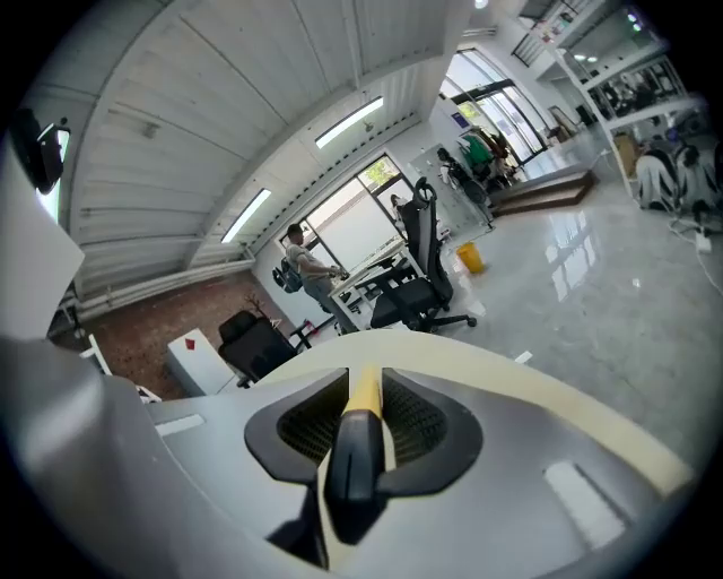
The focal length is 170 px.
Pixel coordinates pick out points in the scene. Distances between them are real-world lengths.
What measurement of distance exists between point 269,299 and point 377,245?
315.1cm

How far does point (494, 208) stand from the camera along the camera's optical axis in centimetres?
255.9

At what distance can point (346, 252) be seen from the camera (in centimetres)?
411.7

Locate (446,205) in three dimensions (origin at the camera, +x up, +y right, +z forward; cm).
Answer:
(156.1, 168.0, 298.9)

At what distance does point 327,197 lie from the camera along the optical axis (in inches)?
150.17

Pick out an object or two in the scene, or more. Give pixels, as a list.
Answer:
- knife (364, 418)

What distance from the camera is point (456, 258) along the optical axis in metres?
2.256

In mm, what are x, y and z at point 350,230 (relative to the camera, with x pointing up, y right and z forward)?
(1304, -266, 3990)

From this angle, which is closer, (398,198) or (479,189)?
(479,189)

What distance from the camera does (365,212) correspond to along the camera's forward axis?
3.861 meters

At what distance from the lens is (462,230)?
10.023 ft

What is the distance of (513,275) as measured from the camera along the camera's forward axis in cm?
122.9

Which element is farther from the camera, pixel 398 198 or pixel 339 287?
pixel 398 198

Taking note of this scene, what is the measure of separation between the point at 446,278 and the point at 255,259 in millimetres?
4646

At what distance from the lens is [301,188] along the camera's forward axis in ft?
11.025

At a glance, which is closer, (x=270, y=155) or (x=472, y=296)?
(x=472, y=296)

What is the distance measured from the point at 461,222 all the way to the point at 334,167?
298.6 cm

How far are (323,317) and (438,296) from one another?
3.730m
